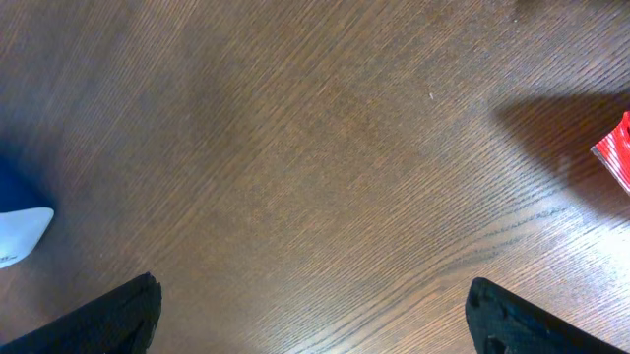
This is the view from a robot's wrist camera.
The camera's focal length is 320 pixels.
Prompt: How far is the red snack bag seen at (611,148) from the fingertips, broken down into sideways, up-down and forward-back?
[a] right: 15 centimeters, up: 2 centimeters, forward: 7 centimeters [b] left: 15 centimeters, up: 2 centimeters, forward: 7 centimeters
Response: [a] right: 15 centimeters, up: 2 centimeters, forward: 7 centimeters

